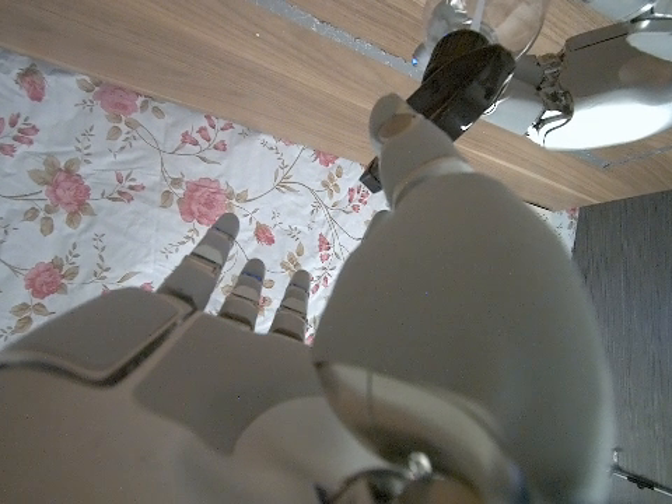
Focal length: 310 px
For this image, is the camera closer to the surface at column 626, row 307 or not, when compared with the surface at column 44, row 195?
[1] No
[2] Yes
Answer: 1
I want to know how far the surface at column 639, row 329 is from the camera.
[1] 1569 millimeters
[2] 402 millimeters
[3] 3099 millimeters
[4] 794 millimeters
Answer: 1
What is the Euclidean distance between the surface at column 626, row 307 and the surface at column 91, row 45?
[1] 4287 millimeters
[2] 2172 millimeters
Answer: 2
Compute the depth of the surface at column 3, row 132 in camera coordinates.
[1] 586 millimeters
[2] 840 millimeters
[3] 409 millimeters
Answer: 3
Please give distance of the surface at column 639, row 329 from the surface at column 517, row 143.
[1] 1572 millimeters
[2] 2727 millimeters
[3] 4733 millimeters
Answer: 1
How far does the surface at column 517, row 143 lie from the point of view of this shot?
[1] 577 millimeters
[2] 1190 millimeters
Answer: 1
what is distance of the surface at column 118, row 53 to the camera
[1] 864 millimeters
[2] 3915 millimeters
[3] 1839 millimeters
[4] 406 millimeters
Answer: 4
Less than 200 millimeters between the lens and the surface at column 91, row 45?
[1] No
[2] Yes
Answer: 1
